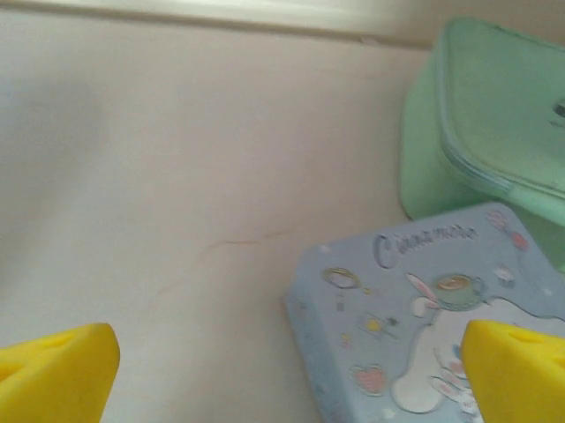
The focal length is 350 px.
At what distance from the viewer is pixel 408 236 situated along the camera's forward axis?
0.227 metres

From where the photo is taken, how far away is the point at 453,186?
27.9cm

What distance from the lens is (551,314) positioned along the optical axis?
21.5 centimetres

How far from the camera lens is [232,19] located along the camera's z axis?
45.9cm

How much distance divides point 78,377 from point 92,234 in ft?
0.714

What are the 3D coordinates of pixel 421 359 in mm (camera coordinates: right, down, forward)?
(75, 81, 187)

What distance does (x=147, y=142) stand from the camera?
32.5 centimetres

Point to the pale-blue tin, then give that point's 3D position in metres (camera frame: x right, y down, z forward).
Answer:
(415, 326), at (0.075, 0.066, 0.196)

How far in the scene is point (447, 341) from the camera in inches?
7.66

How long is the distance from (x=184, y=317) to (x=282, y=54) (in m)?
0.338

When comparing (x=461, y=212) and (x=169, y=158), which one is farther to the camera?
(x=169, y=158)

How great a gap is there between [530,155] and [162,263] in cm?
29.9

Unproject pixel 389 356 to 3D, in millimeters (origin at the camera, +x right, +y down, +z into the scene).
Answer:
(57, 78, 185)

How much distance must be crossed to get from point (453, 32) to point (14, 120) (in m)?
0.428

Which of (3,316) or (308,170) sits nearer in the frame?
(3,316)

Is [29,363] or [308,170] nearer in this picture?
[29,363]

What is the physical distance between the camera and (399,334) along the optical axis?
0.630 ft

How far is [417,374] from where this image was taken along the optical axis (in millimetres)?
182
